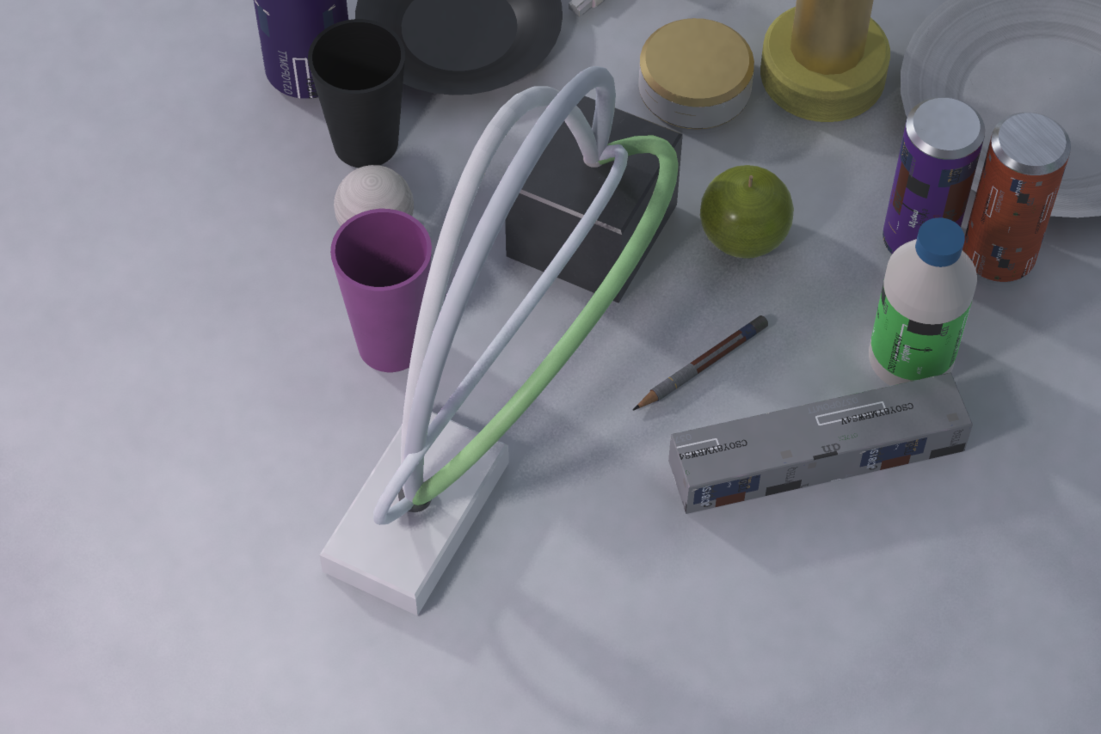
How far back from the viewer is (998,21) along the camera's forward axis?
1730mm

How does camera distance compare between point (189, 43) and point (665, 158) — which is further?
point (189, 43)

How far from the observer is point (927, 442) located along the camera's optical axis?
1.512 m

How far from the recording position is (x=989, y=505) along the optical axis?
4.971 feet

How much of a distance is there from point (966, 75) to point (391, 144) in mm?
437

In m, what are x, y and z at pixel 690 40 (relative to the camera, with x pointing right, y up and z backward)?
(0.104, 0.243, -1.687)

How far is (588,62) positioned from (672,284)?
0.213 metres

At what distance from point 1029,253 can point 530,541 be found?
16.06 inches

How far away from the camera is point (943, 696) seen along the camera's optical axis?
144.1 cm

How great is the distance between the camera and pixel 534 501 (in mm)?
1516

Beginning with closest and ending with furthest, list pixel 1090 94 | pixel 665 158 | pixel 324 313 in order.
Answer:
pixel 665 158 < pixel 324 313 < pixel 1090 94

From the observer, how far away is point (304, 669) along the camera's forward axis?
145.0 cm

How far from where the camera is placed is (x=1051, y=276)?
1.616m

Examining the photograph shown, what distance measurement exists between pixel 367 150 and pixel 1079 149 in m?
0.524

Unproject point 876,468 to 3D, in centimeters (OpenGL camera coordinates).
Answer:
(22.0, -6.9, -152.6)

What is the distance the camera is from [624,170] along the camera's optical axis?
1494 mm

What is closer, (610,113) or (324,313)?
(610,113)
